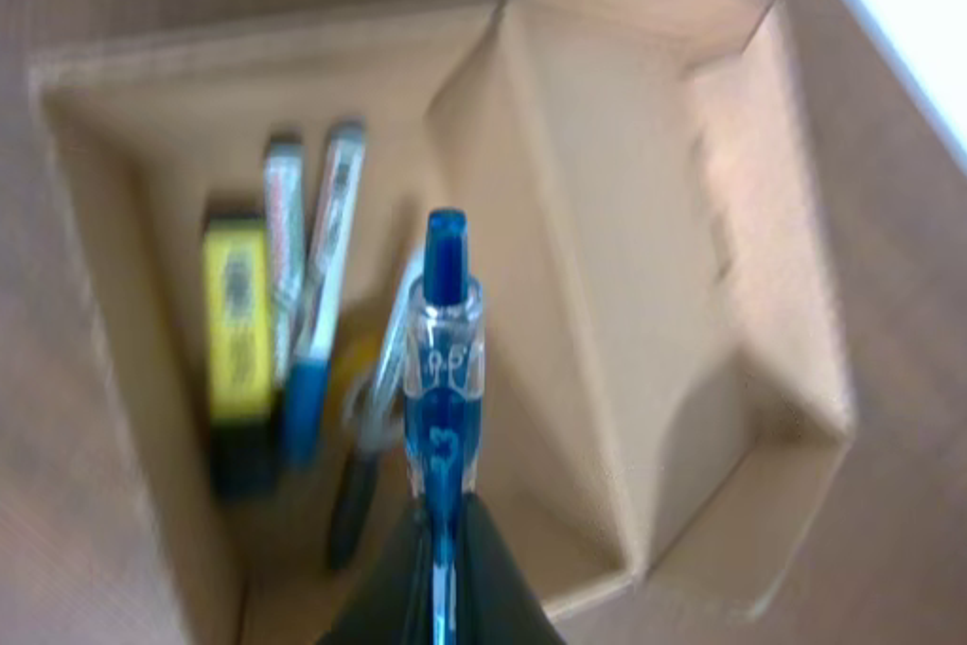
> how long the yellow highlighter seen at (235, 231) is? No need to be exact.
around 114 millimetres
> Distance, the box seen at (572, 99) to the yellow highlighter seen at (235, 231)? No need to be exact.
around 141 millimetres
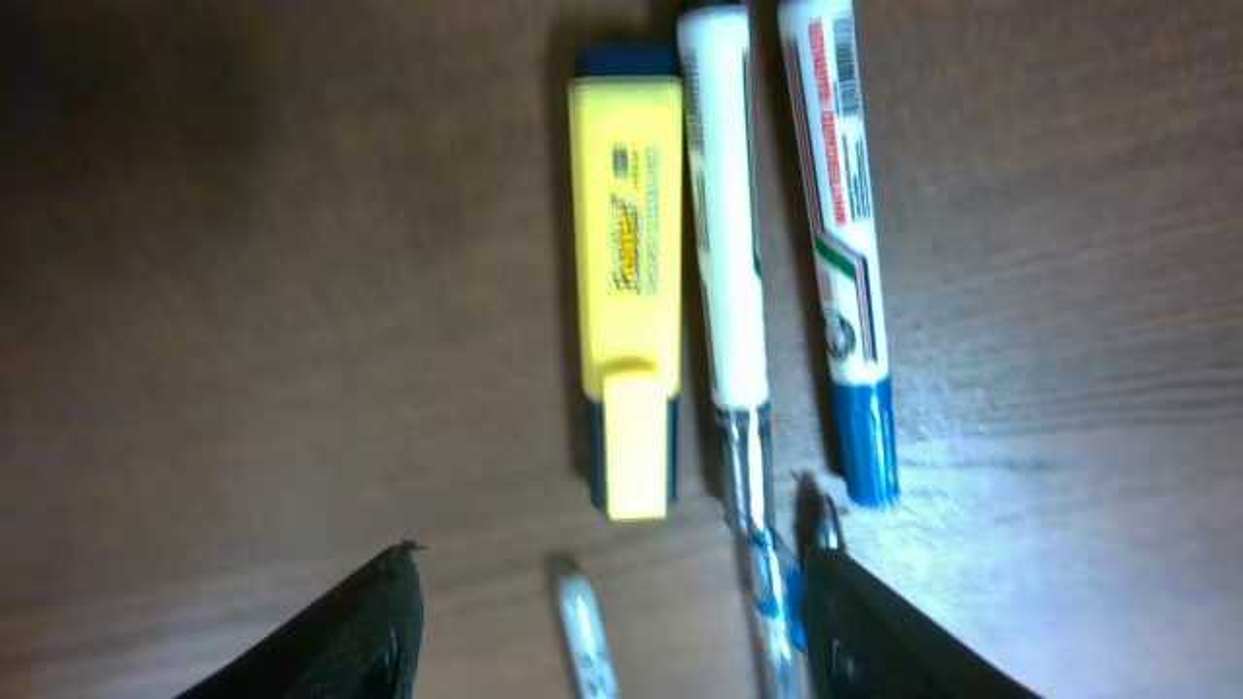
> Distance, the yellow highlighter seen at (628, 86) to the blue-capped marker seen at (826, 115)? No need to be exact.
around 46 millimetres
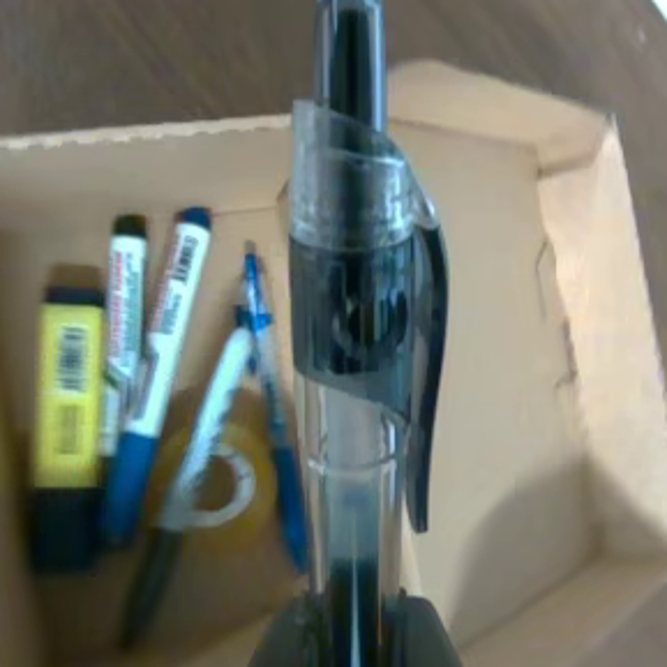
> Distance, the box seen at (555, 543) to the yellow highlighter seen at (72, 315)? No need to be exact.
around 222 millimetres
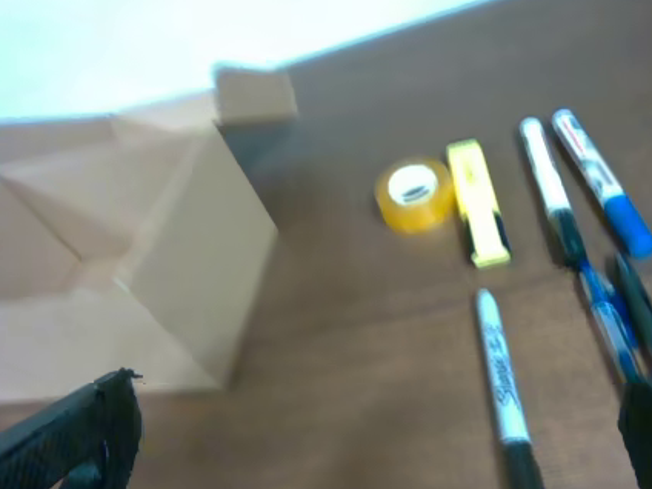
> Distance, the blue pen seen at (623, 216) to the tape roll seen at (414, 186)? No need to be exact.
around 138 millimetres
